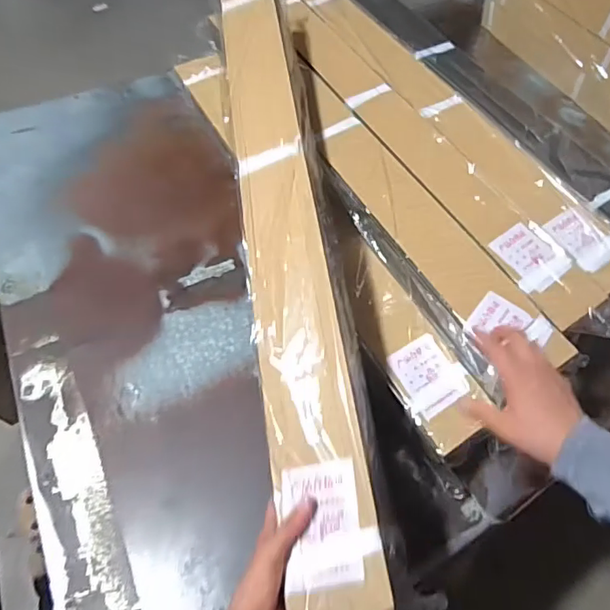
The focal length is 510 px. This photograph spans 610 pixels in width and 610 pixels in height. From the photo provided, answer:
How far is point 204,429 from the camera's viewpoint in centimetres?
86.2

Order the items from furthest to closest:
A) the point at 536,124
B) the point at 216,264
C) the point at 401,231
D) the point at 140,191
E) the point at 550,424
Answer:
the point at 140,191
the point at 216,264
the point at 536,124
the point at 401,231
the point at 550,424

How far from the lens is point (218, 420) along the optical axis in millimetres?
865

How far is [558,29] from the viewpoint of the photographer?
3.684ft

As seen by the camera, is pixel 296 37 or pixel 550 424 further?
pixel 296 37

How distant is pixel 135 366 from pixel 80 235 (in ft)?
1.052

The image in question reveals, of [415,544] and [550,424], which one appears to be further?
[415,544]

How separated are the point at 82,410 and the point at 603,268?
81.5 cm

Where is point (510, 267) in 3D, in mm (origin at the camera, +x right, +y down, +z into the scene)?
(299, -54, 700)

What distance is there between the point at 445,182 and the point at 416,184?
0.160ft

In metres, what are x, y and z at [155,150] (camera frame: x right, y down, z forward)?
(-0.315, -0.347, 1.148)

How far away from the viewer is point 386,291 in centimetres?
82.7

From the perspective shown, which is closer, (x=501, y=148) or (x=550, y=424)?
(x=550, y=424)

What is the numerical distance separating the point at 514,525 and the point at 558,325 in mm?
947

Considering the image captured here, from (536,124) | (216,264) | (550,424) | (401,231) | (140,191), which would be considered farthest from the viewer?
(140,191)

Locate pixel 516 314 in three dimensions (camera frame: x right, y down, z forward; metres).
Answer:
(0.285, 0.012, 0.659)

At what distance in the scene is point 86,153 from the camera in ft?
4.037

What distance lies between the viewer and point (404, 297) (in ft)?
2.664

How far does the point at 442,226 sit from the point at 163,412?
0.513m

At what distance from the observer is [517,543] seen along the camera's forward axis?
1.382 metres

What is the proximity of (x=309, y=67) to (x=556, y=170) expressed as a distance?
1.724 feet

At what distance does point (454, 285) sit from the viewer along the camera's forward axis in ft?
2.342

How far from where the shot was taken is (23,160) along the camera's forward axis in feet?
3.846
